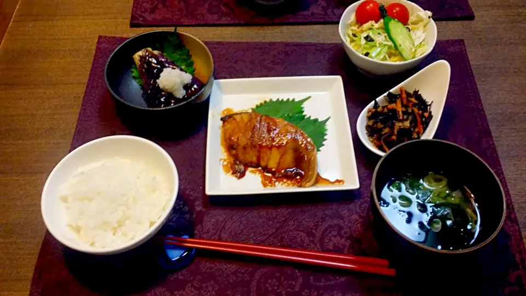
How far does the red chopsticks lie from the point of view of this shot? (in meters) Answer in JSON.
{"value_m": 0.461}

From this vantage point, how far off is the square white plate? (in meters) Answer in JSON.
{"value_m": 0.571}

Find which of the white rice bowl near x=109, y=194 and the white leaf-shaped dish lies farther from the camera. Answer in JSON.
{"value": "white leaf-shaped dish"}

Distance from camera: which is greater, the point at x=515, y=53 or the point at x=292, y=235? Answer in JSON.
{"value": "point at x=515, y=53"}

